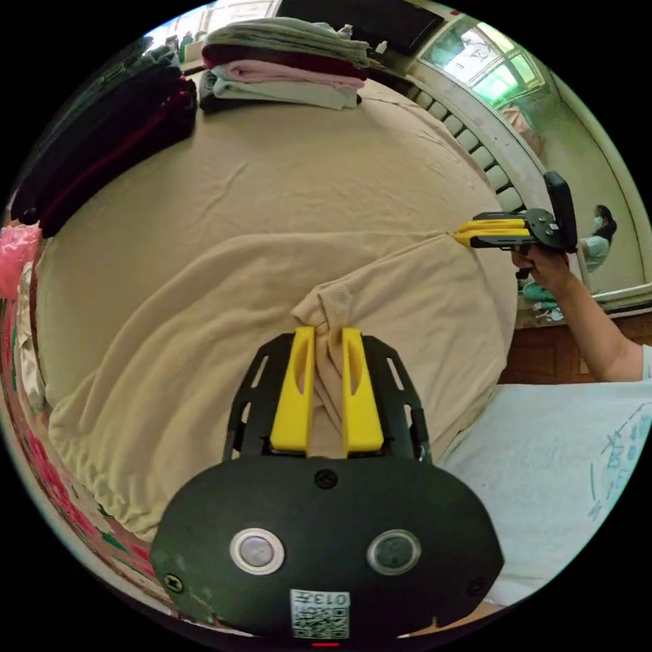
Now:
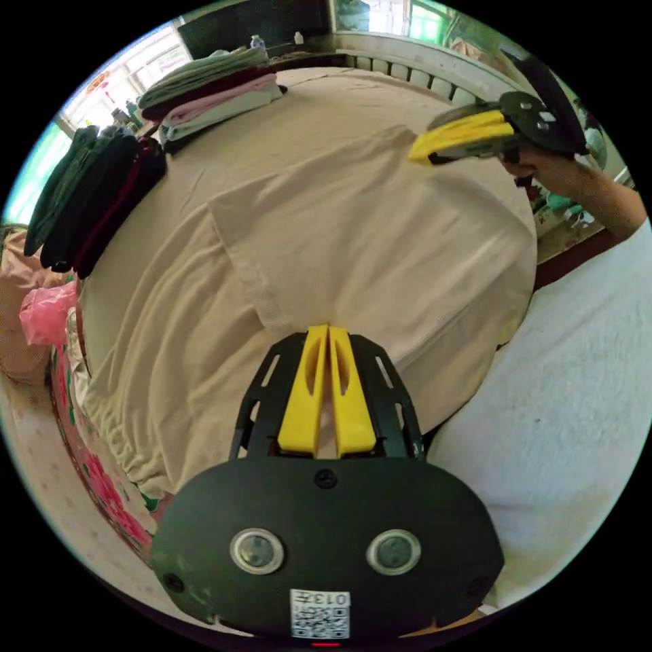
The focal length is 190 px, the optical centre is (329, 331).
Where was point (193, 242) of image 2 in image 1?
[228, 293]
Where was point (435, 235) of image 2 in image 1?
[448, 355]
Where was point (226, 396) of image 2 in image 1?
hidden
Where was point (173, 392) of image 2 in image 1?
[195, 466]
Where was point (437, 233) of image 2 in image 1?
[450, 353]
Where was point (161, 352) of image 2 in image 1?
[176, 423]
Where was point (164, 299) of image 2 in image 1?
[177, 357]
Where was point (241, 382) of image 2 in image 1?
hidden
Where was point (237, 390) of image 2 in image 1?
hidden
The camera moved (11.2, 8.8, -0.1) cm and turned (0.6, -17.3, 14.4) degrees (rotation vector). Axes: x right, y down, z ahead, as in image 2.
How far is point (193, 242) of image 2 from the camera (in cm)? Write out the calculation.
Match in image 1: (228, 293)
Lens distortion: too large to triangulate
Depth by eye ~ 17.3 cm
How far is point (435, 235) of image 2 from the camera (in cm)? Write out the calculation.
Match in image 1: (448, 355)
Lens distortion: too large to triangulate
Depth by eye ~ 17.1 cm
